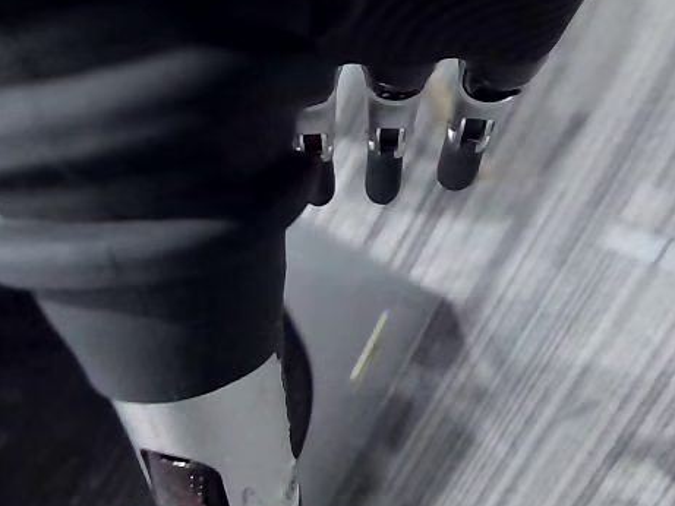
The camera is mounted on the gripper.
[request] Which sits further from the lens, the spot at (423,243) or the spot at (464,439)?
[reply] The spot at (423,243).
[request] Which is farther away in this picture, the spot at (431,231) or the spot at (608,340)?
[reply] The spot at (431,231).
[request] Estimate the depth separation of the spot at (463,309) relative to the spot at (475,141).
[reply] Approximately 45.3 cm.
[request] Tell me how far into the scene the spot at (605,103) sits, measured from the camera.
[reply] Approximately 59.6 cm.
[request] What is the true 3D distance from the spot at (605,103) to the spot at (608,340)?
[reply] Approximately 30.6 cm.
